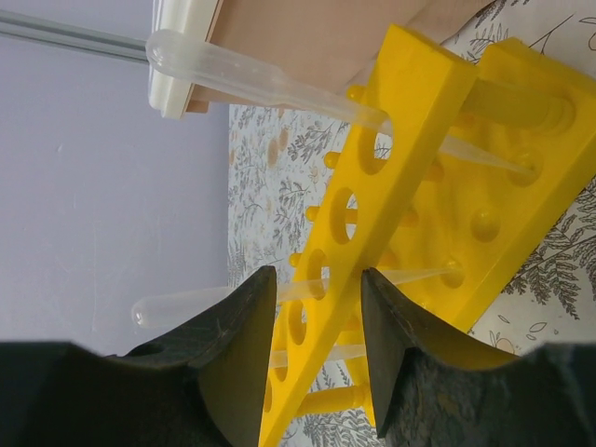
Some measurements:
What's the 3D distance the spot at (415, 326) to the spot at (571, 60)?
About 14.9 cm
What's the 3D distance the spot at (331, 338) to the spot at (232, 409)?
About 9.9 cm
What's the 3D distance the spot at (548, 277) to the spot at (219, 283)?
About 65.1 cm
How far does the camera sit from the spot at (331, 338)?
About 17.3 cm
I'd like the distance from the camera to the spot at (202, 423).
About 6.1 cm
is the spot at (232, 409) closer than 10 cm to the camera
Yep
